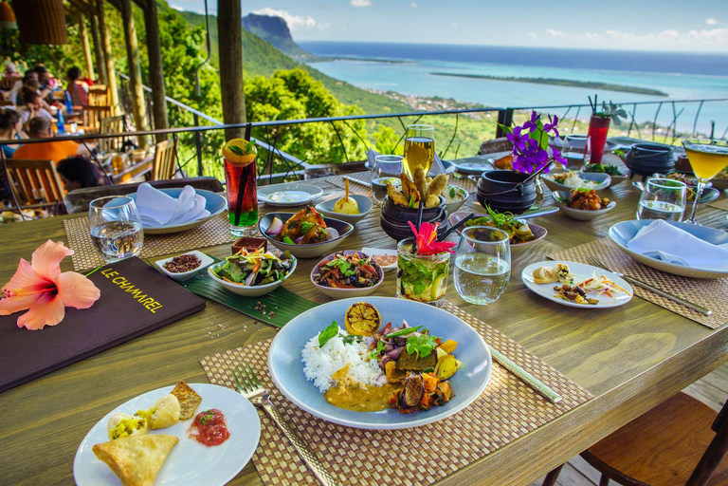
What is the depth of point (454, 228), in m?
1.022
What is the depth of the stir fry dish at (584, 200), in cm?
164.2
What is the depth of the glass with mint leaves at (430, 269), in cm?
95.0
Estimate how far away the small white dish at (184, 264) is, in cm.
117.2
